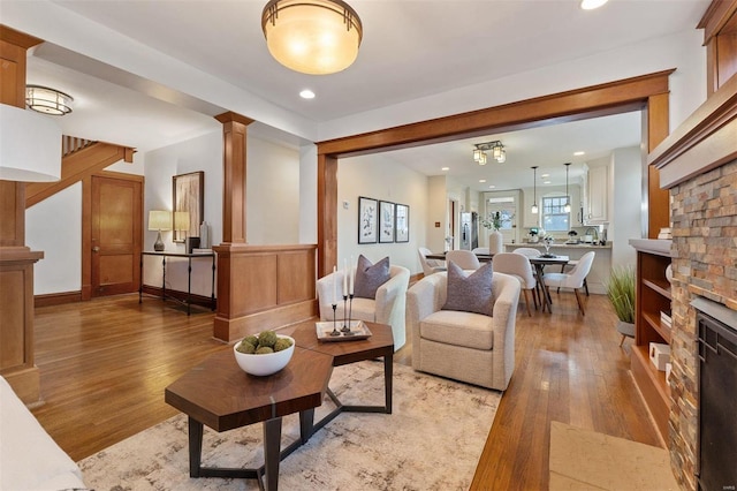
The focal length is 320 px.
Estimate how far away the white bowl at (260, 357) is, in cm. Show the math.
Edge pixels: (234, 356), (295, 348)
True span ≈ 28.0 cm
Apparent span = √((295 - 234)² + (356 - 348)²) = 62 px
Depth = focal length · true span / apparent span = 320 · 28.0 / 62 = 144.5 cm
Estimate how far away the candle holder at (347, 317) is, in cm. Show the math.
Edge pixels: (347, 295), (346, 335)
True span ≈ 26.9 cm
Apparent span = √((347 - 346)² + (335 - 295)²) = 40 px
Depth = focal length · true span / apparent span = 320 · 26.9 / 40 = 215.2 cm
